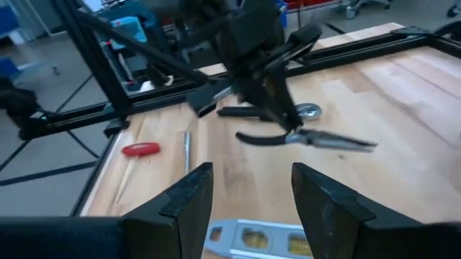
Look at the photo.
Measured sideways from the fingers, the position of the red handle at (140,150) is eighteen centimetres left.
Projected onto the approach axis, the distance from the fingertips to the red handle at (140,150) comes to twenty-nine centimetres.
